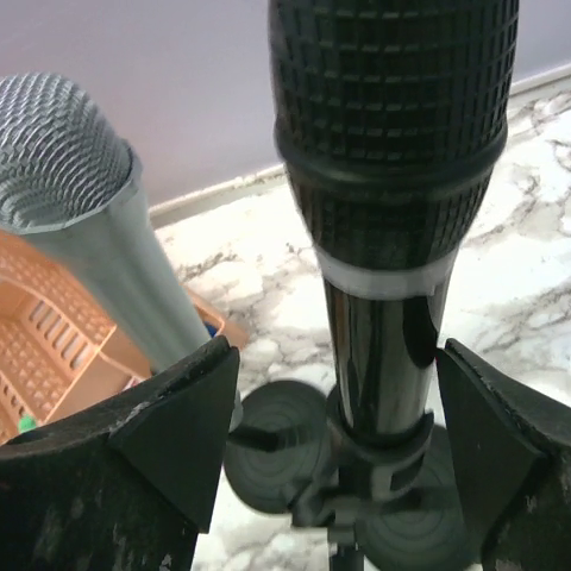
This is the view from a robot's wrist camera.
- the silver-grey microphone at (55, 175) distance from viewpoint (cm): 13.6
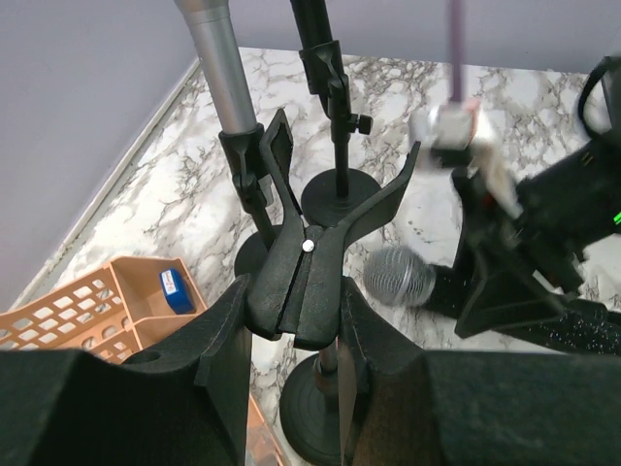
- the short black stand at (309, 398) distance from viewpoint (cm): 37.3
